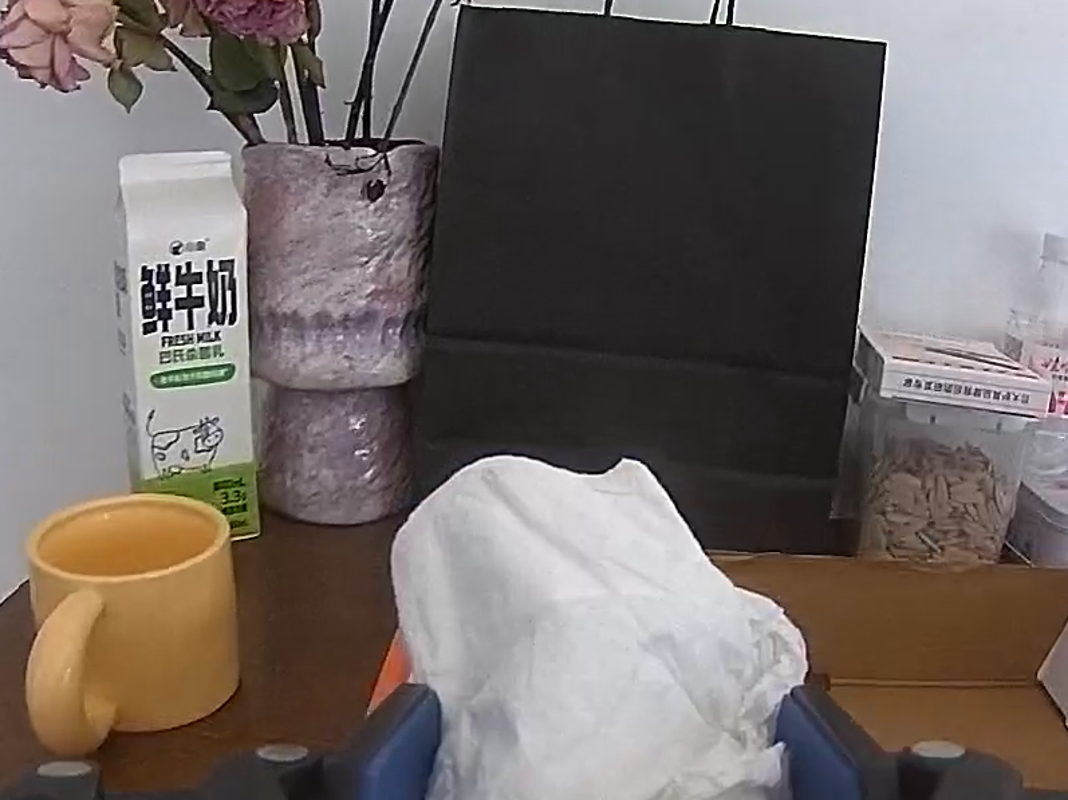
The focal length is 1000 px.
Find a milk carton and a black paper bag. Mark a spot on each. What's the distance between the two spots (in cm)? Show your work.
Milk carton: pixel (184, 217), depth ≈ 52.2 cm
Black paper bag: pixel (653, 217), depth ≈ 57.1 cm
Difference in the image plane ≈ 26.8 cm
Depth difference = 57.1 - 52.2 = 4.9 cm
Distance = sqrt(difference in the image plane^2 + depth difference^2) = sqrt(26.8^2 + 4.9^2) = 27.2 cm
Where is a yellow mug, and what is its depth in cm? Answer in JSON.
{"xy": [131, 580], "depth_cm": 37.1}
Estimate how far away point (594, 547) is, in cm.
16.3
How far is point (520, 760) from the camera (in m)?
0.128
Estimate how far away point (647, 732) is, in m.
0.134
